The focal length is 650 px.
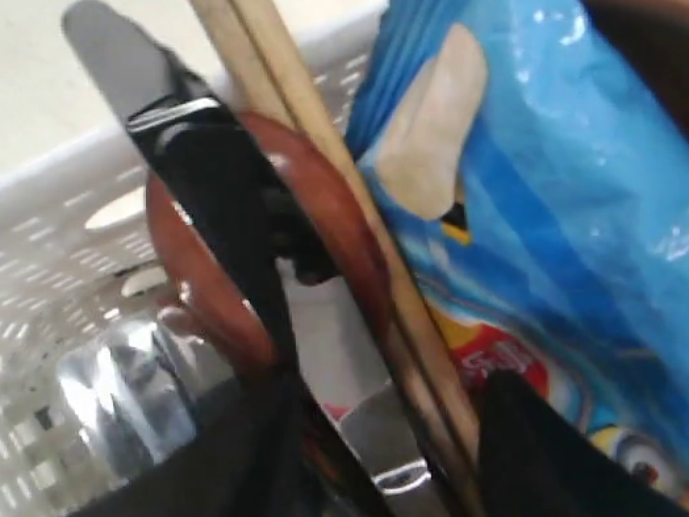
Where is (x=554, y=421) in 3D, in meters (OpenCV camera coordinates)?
(0.031, 0.024, 0.094)

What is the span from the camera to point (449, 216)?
4.25 inches

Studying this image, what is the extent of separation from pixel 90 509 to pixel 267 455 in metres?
0.028

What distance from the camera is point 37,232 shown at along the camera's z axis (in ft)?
0.386

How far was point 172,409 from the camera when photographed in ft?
0.431

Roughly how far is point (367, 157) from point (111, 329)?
61 mm

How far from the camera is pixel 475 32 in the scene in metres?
0.092

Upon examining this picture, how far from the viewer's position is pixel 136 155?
0.114m

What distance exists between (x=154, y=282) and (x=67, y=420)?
3.2 cm

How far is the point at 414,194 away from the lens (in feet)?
0.367

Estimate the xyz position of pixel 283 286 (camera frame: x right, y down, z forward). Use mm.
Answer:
(-11, 5, 113)

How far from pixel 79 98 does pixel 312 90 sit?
0.352ft

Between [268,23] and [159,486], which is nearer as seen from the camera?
[159,486]

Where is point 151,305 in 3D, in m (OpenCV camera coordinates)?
(-0.038, 0.009, 0.132)

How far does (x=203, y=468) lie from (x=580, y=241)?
59 millimetres

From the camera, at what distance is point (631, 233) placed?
0.285 ft

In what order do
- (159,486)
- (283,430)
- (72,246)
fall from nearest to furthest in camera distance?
(159,486), (283,430), (72,246)

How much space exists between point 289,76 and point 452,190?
0.034m

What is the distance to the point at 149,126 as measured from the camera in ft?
0.340

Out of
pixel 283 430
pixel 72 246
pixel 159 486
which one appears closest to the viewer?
pixel 159 486

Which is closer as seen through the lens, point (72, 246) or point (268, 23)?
point (268, 23)

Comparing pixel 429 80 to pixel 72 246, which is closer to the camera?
pixel 429 80

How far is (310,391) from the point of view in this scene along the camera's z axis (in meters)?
0.115
